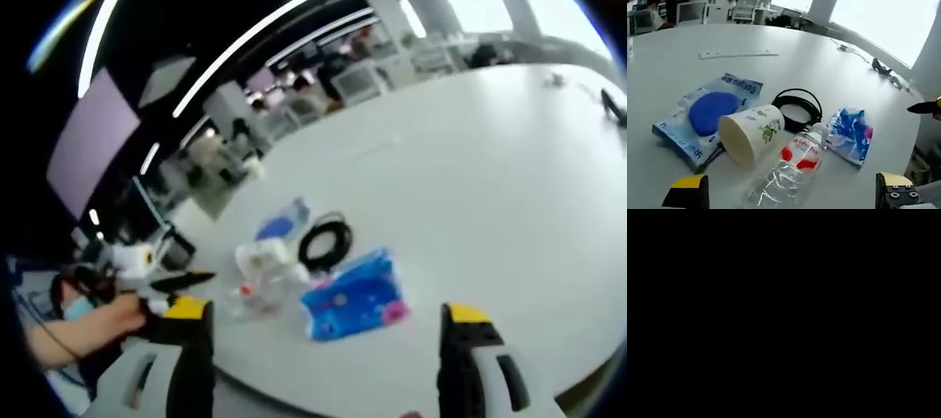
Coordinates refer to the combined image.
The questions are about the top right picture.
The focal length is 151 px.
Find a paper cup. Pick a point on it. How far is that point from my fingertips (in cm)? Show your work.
Where the fingertips would meet: pixel (784, 170), depth ≈ 12.4 cm
Paper cup: pixel (750, 132), depth ≈ 16.9 cm
Ahead = object depth - fingertip depth = 16.9 - 12.4 = 4.5 cm
Right of the fingertips ≈ -4.1 cm
Down from the fingertips ≈ -2.8 cm
Straight-line distance = √(ahead² + right² + down²) = √(4.5² + (-4.1)² + (-2.8)²) = 6.7 cm
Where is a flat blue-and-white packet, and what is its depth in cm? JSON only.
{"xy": [678, 131], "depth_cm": 18.9}
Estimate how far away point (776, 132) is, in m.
0.21
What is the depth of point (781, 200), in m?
0.14
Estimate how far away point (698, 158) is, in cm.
16.8
